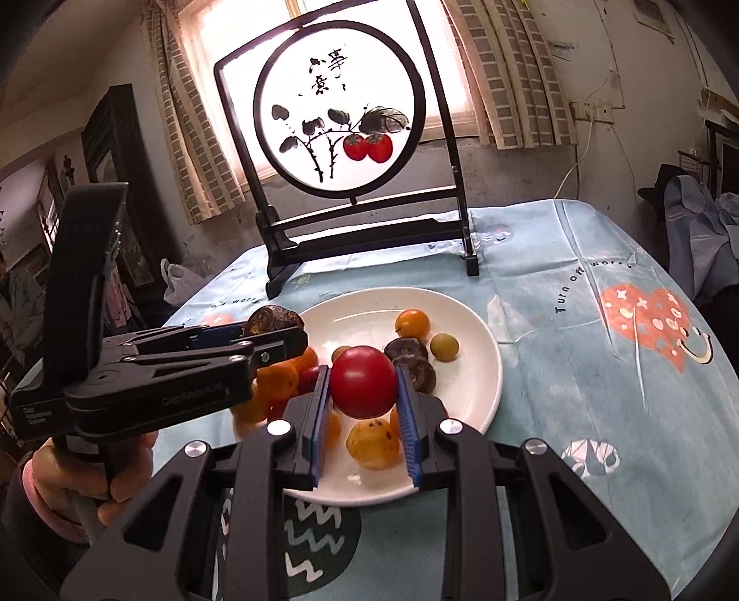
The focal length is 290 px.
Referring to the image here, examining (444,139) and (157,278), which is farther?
(157,278)

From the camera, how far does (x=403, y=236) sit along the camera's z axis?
1.500 feet

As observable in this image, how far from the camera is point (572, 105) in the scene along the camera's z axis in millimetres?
623

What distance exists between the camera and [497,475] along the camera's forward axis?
2.51 inches

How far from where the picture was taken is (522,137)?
645 mm

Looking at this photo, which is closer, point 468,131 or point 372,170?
point 372,170

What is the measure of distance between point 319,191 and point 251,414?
14.54 inches

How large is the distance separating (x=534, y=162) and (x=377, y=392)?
3.488ft

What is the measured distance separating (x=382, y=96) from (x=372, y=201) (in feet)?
0.557

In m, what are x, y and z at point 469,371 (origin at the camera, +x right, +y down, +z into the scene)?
(0.095, 0.063, 0.243)

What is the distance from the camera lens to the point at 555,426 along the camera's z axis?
166 millimetres

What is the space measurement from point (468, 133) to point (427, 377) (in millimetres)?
933

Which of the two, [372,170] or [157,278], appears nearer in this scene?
[372,170]

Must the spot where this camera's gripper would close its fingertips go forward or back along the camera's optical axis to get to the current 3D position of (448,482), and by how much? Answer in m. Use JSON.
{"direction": "back", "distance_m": 0.063}

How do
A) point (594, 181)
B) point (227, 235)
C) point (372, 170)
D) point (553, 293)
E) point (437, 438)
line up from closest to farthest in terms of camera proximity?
1. point (437, 438)
2. point (553, 293)
3. point (372, 170)
4. point (594, 181)
5. point (227, 235)

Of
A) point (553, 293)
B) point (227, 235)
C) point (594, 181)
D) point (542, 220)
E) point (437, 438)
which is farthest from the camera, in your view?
point (227, 235)

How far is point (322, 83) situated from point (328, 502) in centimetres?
49.5

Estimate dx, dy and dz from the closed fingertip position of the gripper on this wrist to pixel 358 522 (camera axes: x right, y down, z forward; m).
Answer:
(-0.006, 0.122, 0.030)

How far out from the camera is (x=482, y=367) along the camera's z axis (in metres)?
0.231

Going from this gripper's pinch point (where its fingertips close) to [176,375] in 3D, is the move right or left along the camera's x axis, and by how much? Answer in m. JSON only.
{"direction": "left", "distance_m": 0.070}

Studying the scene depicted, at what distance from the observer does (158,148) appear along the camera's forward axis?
106.9cm

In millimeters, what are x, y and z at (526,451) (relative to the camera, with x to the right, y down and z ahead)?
(45, 42, 63)

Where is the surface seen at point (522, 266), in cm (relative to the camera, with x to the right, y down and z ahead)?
(21.8, -5.0, 35.3)

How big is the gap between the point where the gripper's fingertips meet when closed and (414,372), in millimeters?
107

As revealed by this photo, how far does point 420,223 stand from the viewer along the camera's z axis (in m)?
0.443

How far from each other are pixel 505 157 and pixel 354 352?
40.25 inches

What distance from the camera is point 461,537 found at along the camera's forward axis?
41 mm
